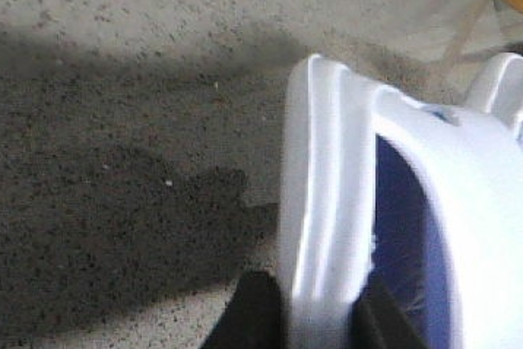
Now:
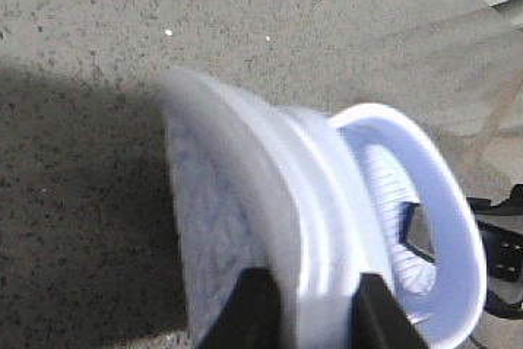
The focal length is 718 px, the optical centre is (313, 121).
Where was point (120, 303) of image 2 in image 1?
[52, 238]
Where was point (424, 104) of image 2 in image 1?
[384, 25]
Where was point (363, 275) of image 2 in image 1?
moved
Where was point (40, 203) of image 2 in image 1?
out of view
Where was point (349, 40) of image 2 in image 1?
out of view
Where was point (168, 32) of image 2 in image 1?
out of view
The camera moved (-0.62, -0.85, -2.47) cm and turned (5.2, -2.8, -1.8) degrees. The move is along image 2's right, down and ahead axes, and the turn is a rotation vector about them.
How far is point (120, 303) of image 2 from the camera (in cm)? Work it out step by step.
In image 1: (52, 238)
Lens distortion: small
Corrected for the turn = (52, 238) rotated by (-5.2, 2.8, 1.8) degrees = (82, 296)
Shift in x = 82 − 120 = -38 px
Pixels from centre = 82 − 313 = -231 px
Depth = (focal length × move right − pixels from centre × move ahead) / shift = (718 × (-0.62) − (-231) × (-2.47)) / (-38) = (-445.16 − 570.57) / (-38) = -1015.73 / (-38) = 26.7 cm
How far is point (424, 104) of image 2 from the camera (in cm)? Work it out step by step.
In image 1: (384, 25)
Lens distortion: small
Corrected for the turn = (384, 25) rotated by (-5.2, 2.8, 1.8) degrees = (421, 93)
Shift in y = 93 − 104 = -11 px
Pixels from centre = 93 − 121 = -28 px
Depth = (focal length × move down − pixels from centre × move ahead) / shift = (718 × (-0.85) − (-28) × (-2.47)) / (-11) = (-610.3 − 69.16) / (-11) = -679.46 / (-11) = 61.8 cm
